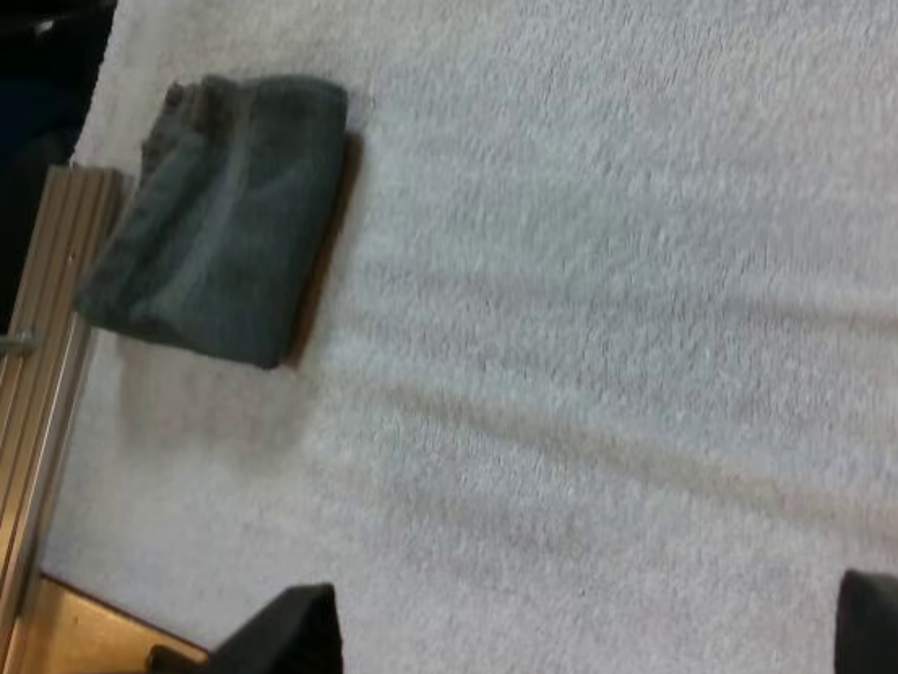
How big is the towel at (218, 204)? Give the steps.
Real size ≈ 14.8 cm
Edges: (176, 345), (257, 79)
Size in pixels = sqrt((257 - 176)^2 + (345 - 79)^2) = 278 px
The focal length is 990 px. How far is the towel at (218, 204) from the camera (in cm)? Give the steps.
Distance = focal length * real size / size in pixels = 990 * 14.8 / 278 = 52.7 cm
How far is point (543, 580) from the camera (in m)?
0.423
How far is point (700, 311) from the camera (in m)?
0.397
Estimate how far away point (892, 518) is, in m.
0.345
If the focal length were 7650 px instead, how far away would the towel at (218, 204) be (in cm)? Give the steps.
Distance = focal length * real size / size in pixels = 7650 * 14.8 / 278 = 407.3 cm
